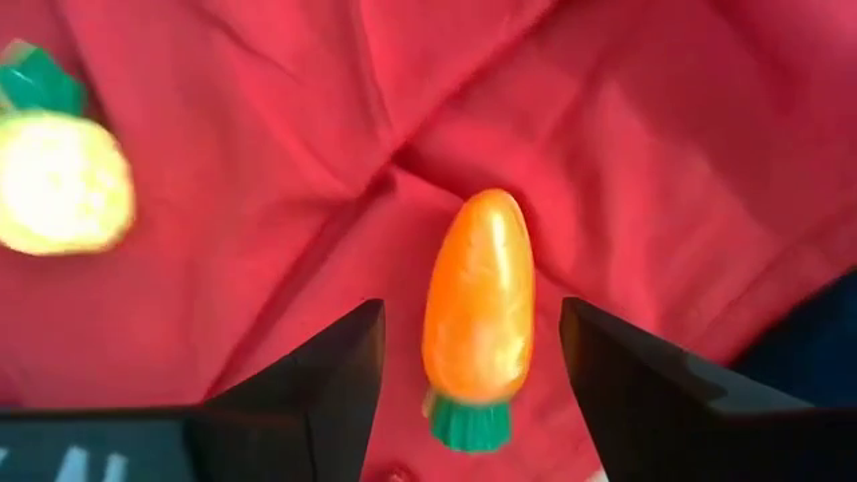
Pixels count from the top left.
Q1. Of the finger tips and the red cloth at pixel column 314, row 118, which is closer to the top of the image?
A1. The red cloth at pixel column 314, row 118

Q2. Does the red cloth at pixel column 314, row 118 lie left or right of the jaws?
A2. Left

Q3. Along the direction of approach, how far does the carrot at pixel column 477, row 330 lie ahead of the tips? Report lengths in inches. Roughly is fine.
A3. 1 in

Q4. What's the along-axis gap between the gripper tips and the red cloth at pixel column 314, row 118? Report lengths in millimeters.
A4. 60 mm

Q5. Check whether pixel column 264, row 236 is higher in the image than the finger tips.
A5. Yes

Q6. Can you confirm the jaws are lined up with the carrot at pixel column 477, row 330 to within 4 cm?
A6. Yes

